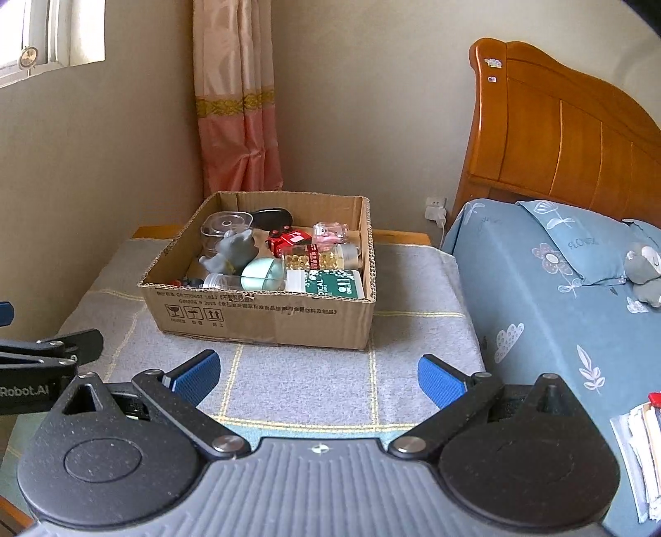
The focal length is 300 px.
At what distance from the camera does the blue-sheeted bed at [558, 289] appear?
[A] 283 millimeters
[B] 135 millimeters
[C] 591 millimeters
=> C
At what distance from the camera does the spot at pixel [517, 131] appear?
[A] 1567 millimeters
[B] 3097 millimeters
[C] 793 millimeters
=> C
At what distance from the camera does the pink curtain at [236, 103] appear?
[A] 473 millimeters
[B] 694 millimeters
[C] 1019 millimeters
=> B
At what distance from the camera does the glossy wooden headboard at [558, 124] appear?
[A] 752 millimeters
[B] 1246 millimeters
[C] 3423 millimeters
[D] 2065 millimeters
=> A
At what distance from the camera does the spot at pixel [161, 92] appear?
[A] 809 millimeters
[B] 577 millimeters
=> B
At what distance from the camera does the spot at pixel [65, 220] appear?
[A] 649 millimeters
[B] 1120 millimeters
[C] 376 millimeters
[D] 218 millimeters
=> C
